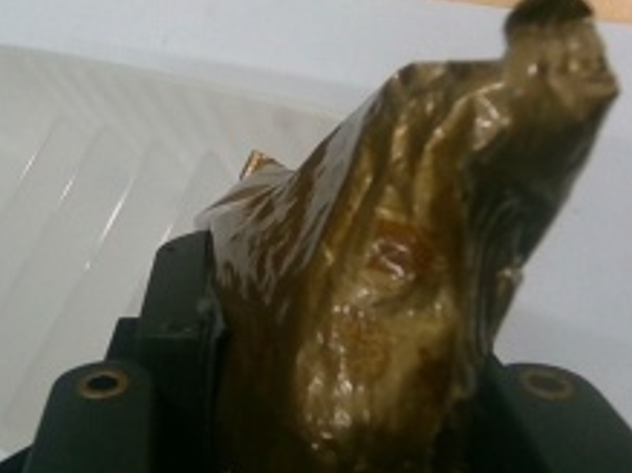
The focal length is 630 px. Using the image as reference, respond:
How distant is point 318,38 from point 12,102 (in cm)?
15.5

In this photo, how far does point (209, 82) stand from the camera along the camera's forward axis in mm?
333

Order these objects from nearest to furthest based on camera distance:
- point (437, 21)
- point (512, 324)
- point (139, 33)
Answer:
point (512, 324), point (437, 21), point (139, 33)

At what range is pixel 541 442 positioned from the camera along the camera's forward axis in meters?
0.066

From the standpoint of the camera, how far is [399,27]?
1.046 feet

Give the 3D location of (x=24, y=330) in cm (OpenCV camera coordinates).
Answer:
(-12.8, 4.1, 26.1)

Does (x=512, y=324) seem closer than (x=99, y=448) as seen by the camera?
No

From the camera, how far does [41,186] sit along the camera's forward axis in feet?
0.877

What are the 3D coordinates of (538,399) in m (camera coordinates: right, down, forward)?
(0.025, 0.018, 0.075)

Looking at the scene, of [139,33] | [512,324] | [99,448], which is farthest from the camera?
[139,33]

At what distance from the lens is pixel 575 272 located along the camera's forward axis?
256 mm

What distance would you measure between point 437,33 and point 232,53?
0.105m

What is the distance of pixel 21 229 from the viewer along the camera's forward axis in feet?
0.862

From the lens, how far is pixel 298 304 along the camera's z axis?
0.214 ft

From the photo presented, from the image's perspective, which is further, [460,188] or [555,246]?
[555,246]

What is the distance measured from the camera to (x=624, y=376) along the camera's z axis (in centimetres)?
23.9

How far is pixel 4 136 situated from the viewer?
27.3 cm

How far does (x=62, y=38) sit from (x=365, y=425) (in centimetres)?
37.7

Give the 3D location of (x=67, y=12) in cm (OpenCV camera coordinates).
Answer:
(-15.6, -14.1, 37.9)

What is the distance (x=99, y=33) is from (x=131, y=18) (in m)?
0.022

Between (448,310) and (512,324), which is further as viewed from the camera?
(512,324)

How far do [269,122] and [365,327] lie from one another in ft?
0.531
